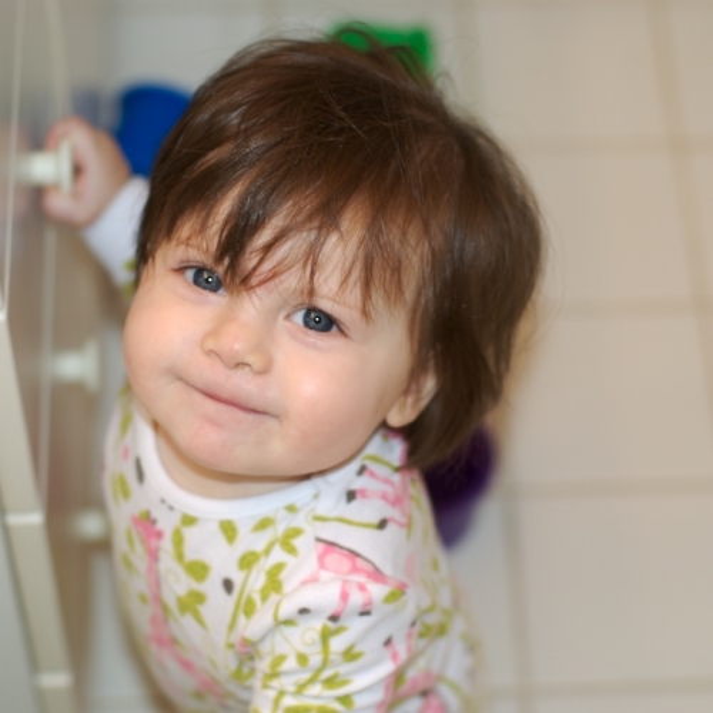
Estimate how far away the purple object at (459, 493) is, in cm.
115.6
